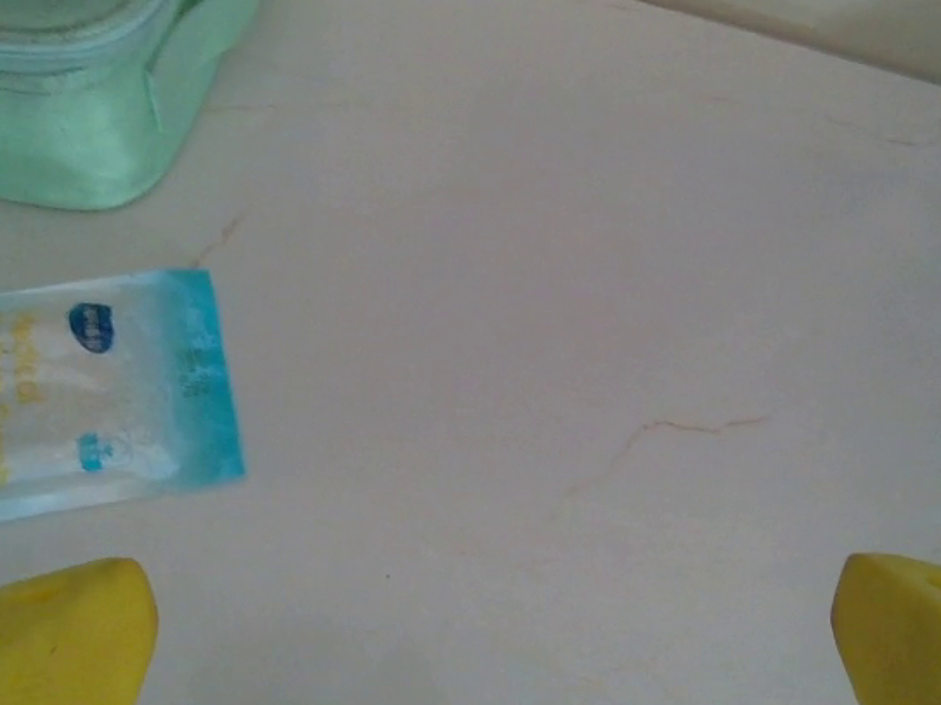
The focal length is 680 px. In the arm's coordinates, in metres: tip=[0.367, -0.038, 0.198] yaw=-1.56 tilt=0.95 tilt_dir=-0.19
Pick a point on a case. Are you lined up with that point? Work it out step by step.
Case: at (64, 63)
Spot straight below the gripper: (363, 650)
Error right in the image ≈ -0.120 m
Error up in the image ≈ 0.172 m
Image right, in the arm's axes = (cos(yaw), sin(yaw)) = (cos(-1.56), sin(-1.56)) = (0.011, -1.000)
Image up, in the arm's axes = (-sin(yaw), cos(yaw)) = (1.000, 0.011)
Move = error right · image right + error up · image up = -0.120 · (0.011, -1.000) + 0.172 · (1.000, 0.011) = (0.171, 0.122) m
Target = tip + move = (0.367, -0.038) + (0.171, 0.122) = (0.538, 0.084) m
Length of the move = √(0.171² + 0.122²) = 0.210 m
Lined up (within 0.02 m)? 0.210 ≥ 0.02, so no
